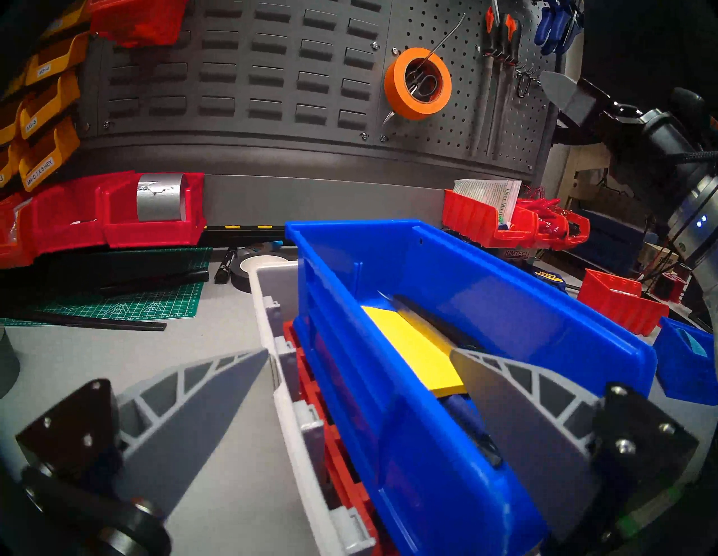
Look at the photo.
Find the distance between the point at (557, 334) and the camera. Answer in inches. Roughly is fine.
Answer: 5 in.
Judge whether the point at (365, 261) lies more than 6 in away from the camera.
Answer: Yes.
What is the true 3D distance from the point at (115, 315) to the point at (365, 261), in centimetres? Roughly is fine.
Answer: 34 cm.
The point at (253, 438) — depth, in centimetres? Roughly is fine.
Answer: 21 cm.
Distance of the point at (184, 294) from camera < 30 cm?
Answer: No.
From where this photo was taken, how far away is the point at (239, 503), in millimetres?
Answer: 159 mm.
